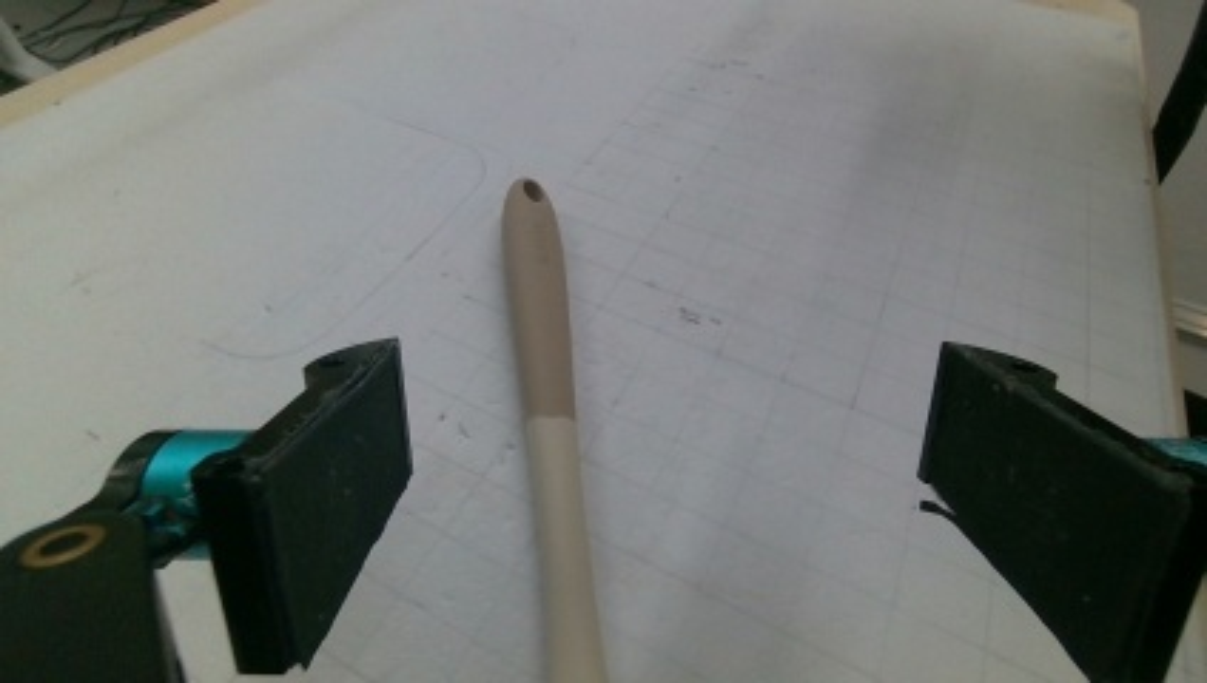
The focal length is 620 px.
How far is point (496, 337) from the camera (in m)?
0.22
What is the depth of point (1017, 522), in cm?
8.0
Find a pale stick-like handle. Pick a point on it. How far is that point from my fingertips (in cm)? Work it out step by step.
Where the fingertips would meet: at (656, 382), depth: about 11.4 cm
Pale stick-like handle: at (533, 263), depth: about 23.1 cm
Forward = object depth - fingertip depth = 23.1 - 11.4 = 11.7 cm
Right of the fingertips: about -3.6 cm
Down from the fingertips: about -3.7 cm
Straight-line distance = sqrt(forward^2 + right^2 + down^2) = sqrt(11.7^2 + (-3.6)^2 + (-3.7)^2) = 12.8 cm
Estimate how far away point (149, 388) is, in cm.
20.5
